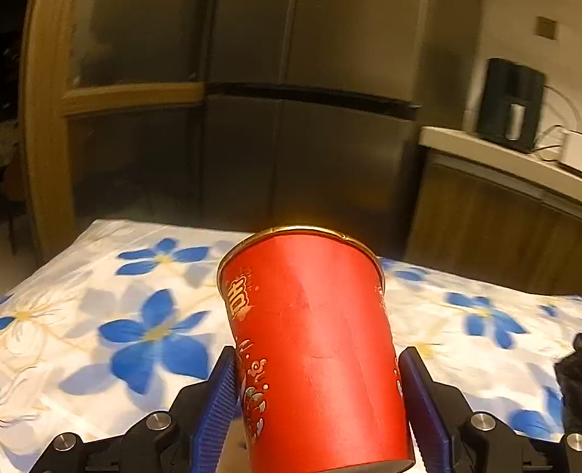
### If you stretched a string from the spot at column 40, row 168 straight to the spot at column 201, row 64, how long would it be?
about 64.9 centimeters

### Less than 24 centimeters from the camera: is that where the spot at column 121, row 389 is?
yep

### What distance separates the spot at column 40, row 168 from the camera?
about 75.1 centimeters

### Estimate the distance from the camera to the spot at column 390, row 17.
about 63.9 centimeters

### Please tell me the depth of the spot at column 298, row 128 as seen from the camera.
about 87.6 centimeters

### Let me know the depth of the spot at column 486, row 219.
about 76.0 centimeters

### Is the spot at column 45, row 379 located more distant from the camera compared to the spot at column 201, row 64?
nope

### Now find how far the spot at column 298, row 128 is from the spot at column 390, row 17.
about 37.7 centimeters

